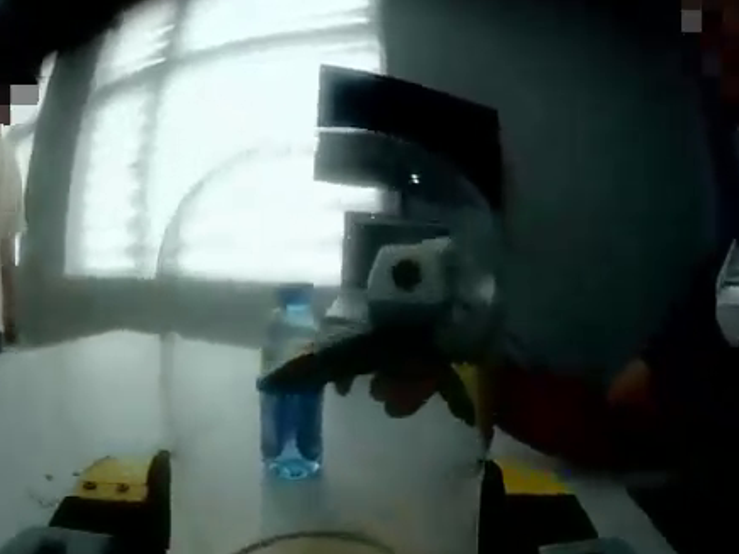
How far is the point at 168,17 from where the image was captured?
1534 mm

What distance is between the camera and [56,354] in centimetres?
62.1

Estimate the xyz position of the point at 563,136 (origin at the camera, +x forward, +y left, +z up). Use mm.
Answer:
(1190, -779, 562)

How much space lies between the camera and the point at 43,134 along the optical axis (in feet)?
5.425

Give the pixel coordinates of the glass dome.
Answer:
(322,337)

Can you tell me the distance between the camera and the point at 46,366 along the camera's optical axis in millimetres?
527

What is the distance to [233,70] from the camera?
1.460 m

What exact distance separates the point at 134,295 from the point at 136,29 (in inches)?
71.41

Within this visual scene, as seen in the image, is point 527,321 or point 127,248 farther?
point 127,248

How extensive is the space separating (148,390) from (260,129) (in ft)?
4.105

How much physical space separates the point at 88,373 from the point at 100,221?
1.428 m

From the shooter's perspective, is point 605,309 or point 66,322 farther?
point 66,322

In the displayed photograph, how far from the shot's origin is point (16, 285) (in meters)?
1.634

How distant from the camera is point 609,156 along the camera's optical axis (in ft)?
3.762

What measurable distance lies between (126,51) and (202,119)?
1032 mm

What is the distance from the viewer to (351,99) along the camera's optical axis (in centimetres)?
91.8

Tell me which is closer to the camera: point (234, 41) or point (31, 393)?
point (31, 393)

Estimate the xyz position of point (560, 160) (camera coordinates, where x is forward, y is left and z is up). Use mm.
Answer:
(1191, -744, 458)
